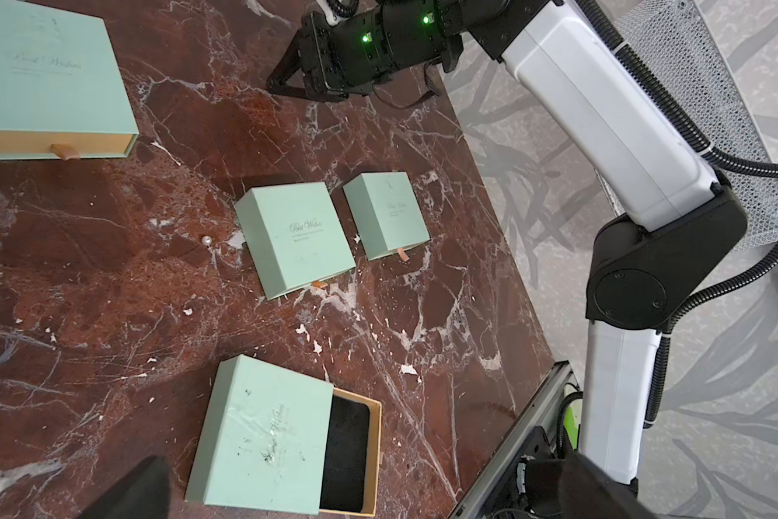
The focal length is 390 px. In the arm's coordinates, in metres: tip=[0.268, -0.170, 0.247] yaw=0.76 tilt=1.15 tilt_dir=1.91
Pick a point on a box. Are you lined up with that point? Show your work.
Box: pixel (262, 432)
Spot straight below the gripper: (113, 484)
Error right in the picture ≈ 0.080 m
Error up in the picture ≈ 0.032 m
Picture right, in the arm's axes = (cos(yaw), sin(yaw)) = (cos(0.76), sin(0.76)) = (0.725, 0.689)
Picture up, in the arm's axes = (-sin(yaw), cos(yaw)) = (-0.689, 0.725)
Move = error right * picture right + error up * picture up = 0.080 * (0.725, 0.689) + 0.032 * (-0.689, 0.725) = (0.036, 0.078) m
Target = tip + move = (0.268, -0.170) + (0.036, 0.078) = (0.304, -0.092) m
Length of the move = sqrt(0.036^2 + 0.078^2) = 0.086 m
Lined up (within 0.02 m)? 0.086 >= 0.02, so no
